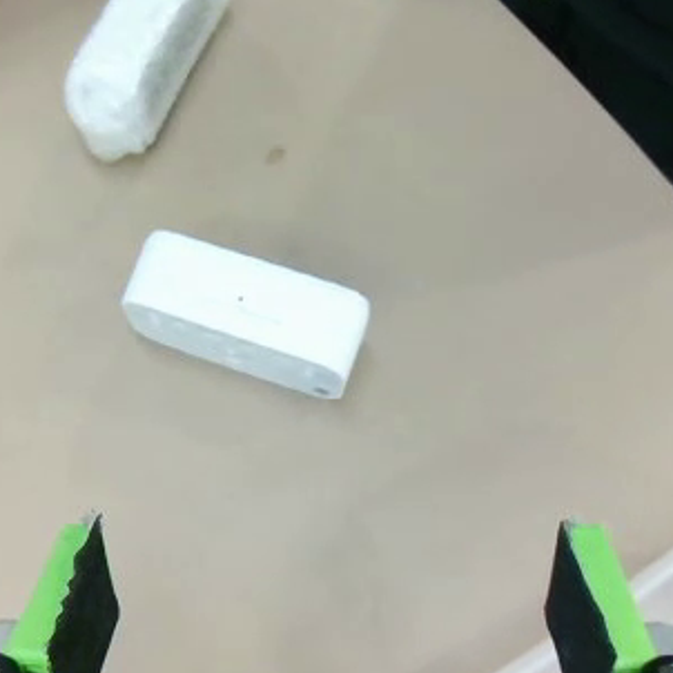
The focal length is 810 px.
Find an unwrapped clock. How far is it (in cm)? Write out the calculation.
Pixel: (241, 308)
Opposite edges: (130, 274), (357, 351)
Apparent size = √((357 − 130)² + (351 − 274)²) = 240 px
Actual size ≈ 13.3 cm
Distance = focal length × actual size ÷ apparent size = 810 × 13.3 ÷ 240 = 44.9 cm
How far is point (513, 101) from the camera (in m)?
0.582
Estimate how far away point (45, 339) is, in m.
0.503
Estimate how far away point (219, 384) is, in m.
0.493
